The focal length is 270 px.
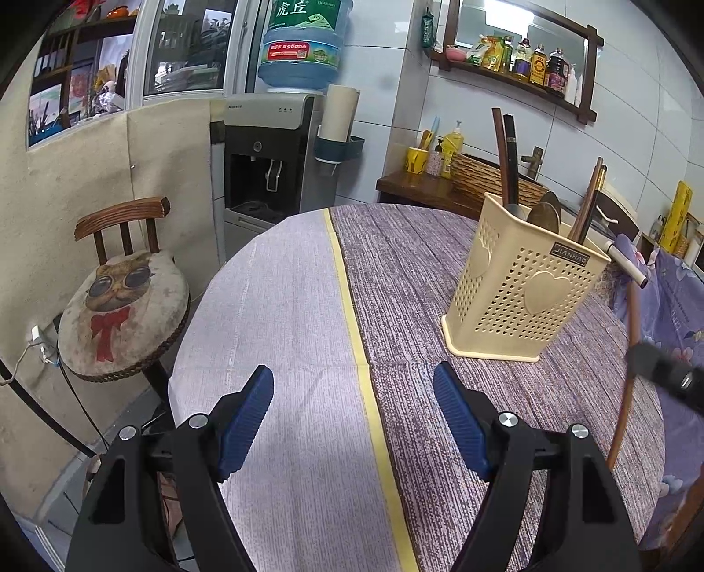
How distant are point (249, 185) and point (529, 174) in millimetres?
1106

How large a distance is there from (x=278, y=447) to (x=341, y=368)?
0.298ft

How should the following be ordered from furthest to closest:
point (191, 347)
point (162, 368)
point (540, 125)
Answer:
1. point (540, 125)
2. point (162, 368)
3. point (191, 347)

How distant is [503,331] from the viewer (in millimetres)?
247

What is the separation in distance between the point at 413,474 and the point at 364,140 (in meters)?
0.89

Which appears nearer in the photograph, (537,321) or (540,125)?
(537,321)

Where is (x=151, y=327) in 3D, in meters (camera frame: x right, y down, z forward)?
(-0.331, 0.052, 0.352)

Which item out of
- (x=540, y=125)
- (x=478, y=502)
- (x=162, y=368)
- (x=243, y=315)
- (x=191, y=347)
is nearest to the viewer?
(x=478, y=502)

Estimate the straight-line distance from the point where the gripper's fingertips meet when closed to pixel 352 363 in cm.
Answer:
11.2

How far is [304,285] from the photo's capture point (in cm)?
31.5

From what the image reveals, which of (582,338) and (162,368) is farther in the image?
(162,368)

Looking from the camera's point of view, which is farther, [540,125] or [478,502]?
[540,125]

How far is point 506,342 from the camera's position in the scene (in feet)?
0.82

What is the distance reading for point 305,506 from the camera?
0.444 ft

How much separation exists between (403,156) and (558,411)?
1040 millimetres

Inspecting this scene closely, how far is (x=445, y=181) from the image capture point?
1.00m

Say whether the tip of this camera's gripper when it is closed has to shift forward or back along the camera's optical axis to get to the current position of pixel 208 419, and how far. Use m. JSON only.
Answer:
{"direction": "back", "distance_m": 0.061}

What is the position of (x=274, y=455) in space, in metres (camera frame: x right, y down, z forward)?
(-0.056, 0.113, 0.162)

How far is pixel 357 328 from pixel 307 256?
14.1 centimetres

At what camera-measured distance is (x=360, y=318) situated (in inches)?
11.34

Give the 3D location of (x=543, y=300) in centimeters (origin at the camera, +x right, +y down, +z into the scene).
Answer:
(18.0, 0.5, 21.0)

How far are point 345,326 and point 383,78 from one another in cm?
84.7

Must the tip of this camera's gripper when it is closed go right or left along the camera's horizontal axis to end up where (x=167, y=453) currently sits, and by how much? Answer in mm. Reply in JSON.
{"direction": "left", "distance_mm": 56}

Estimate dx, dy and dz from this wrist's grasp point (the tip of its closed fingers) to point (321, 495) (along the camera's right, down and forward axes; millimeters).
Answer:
(-21, 99, 13)

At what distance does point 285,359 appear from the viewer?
23.1 centimetres

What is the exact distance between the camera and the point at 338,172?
3.006ft

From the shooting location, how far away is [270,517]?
0.12 meters
